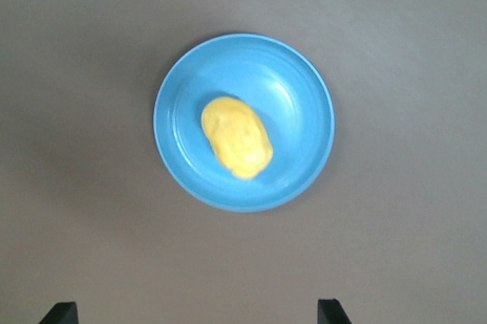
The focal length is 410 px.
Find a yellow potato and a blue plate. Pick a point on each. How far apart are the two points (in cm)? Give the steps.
Yellow potato: at (233, 127), depth ≈ 41.4 cm
Blue plate: at (251, 68), depth ≈ 43.3 cm
Difference in the image plane ≈ 6.7 cm
Depth difference = 43.3 - 41.4 = 1.9 cm
Distance = √(difference in the image plane² + depth difference²) = √(6.7² + 1.9²) = 7.0 cm
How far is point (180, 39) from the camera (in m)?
0.441
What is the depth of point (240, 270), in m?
0.510
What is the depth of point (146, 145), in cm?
47.9
